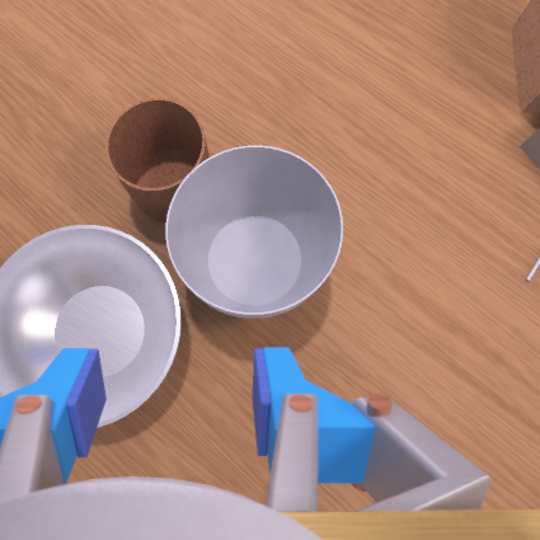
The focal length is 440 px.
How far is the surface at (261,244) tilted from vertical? 90°.
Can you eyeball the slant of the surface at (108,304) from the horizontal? 0°.
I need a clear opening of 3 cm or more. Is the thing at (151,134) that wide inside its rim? Yes.
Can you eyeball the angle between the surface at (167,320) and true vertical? 42°.
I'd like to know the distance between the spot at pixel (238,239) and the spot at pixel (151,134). 10 cm.
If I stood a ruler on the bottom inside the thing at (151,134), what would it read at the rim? 6 cm.
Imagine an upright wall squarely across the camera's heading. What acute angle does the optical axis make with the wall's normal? 75°.
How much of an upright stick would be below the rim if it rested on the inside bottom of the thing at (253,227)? 7 cm.
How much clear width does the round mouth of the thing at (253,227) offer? 10 cm.
